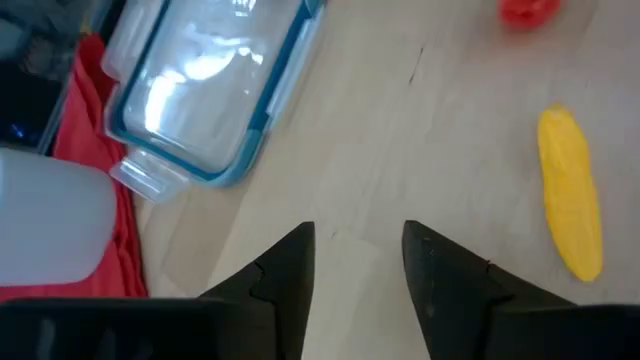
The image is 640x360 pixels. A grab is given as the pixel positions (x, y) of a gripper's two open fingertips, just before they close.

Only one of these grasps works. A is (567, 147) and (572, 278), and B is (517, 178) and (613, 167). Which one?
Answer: B

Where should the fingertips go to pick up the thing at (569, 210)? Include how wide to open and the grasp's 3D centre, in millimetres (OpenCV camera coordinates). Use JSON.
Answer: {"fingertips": [[511, 193], [627, 185]], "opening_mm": 37, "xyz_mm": [94, 3, 124]}

